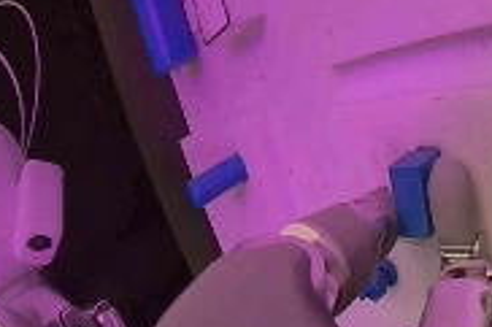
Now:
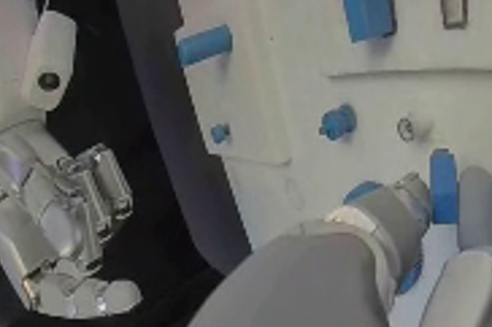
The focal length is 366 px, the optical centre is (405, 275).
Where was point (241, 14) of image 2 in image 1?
[254, 143]
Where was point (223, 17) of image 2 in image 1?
[233, 145]
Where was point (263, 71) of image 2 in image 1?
[285, 208]
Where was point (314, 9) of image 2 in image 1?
[345, 163]
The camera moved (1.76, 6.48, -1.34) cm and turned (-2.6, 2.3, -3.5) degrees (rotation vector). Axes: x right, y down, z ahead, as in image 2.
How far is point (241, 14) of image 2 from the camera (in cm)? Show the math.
Same point in image 1: (254, 143)
Lens distortion: too large to triangulate
Depth ~ 21.5 cm
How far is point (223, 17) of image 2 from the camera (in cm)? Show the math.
Same point in image 1: (233, 145)
Lens distortion: too large to triangulate
Depth ~ 23.0 cm
